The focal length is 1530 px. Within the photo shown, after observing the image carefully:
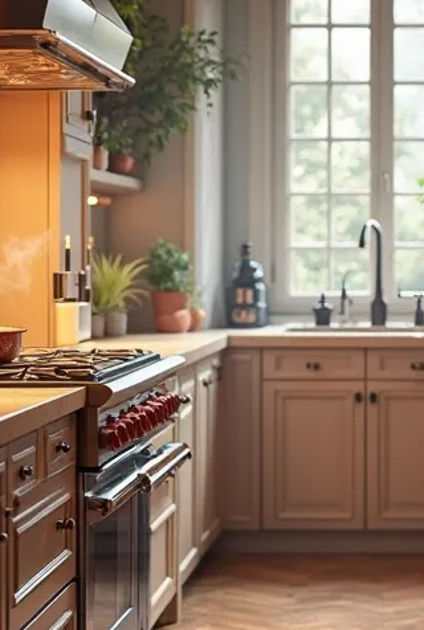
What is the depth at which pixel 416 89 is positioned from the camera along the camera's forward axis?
22.5ft

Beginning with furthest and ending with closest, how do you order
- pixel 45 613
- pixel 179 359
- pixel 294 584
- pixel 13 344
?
pixel 294 584 > pixel 179 359 > pixel 13 344 > pixel 45 613

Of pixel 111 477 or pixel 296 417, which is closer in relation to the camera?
pixel 111 477

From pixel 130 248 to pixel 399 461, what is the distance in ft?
4.61

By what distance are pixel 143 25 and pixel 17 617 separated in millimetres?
3496

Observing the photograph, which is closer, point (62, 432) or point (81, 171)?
point (62, 432)

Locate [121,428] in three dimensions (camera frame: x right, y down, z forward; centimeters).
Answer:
(-22, 27, 375)

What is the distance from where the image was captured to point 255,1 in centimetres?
689

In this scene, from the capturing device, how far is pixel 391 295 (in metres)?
6.87

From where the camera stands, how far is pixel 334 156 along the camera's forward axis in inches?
272

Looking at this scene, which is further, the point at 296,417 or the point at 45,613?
the point at 296,417

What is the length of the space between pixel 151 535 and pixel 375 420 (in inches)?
71.2

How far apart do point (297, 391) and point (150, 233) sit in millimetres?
906

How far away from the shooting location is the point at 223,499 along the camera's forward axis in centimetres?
615

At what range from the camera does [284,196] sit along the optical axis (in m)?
6.94

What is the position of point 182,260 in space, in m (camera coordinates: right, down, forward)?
(-0.12, -0.22, 6.08)

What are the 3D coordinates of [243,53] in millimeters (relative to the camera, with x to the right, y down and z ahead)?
(137, -1154, 6728)

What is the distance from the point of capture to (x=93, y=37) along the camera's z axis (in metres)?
4.15

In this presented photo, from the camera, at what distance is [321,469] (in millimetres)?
6138

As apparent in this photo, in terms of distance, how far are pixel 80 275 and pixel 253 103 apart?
88.4 inches

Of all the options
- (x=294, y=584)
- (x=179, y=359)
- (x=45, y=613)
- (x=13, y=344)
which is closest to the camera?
(x=45, y=613)

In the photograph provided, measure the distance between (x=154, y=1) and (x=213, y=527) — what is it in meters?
2.16

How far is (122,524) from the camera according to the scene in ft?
13.2
